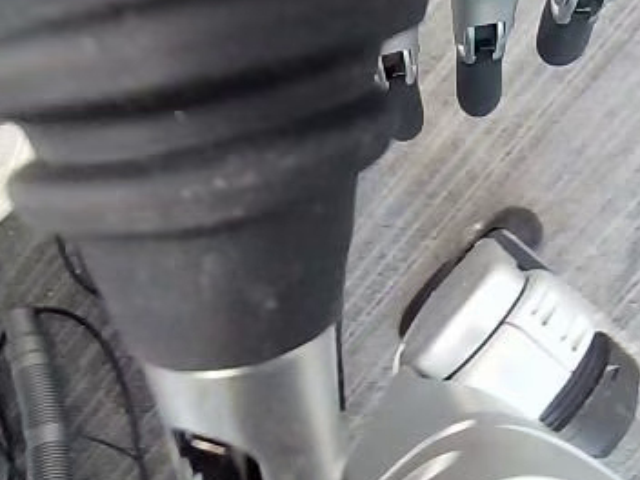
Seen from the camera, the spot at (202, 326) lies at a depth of 5.8 cm.
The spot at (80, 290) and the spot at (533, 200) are 51.8 cm apart.
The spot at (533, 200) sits 56.2 cm from the camera.
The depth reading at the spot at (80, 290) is 65.2 cm.
